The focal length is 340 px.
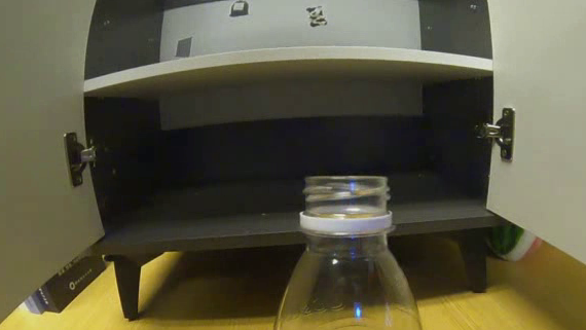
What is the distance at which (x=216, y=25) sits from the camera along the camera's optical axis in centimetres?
56.1

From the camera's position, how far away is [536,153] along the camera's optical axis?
0.24 meters

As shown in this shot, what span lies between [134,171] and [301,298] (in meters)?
0.41

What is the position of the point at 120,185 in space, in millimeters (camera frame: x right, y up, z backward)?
(-224, -19, -385)

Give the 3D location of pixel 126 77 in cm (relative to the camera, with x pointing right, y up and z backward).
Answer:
(-16.9, 10.6, -29.3)

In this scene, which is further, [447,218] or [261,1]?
[261,1]

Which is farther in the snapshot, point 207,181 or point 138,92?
point 207,181

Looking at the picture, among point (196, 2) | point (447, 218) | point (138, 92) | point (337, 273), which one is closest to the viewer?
point (337, 273)

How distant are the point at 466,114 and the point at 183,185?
1.505ft

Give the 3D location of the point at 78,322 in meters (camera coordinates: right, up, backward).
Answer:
(-0.311, -0.217, -0.334)

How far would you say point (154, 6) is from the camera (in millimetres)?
505

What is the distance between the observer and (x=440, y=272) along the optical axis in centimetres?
39.4

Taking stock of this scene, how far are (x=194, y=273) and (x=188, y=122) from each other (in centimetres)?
28.6

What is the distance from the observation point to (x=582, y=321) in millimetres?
228

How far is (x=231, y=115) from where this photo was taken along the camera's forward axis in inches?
21.93

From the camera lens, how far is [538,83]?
9.13 inches

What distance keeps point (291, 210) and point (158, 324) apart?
231 millimetres

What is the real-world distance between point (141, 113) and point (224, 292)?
0.32 m

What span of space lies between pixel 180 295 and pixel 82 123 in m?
0.28

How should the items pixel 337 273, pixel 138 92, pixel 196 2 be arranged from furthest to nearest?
pixel 196 2 → pixel 138 92 → pixel 337 273

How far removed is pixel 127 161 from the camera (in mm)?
415

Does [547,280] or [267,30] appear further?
[267,30]

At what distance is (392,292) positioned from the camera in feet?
0.32
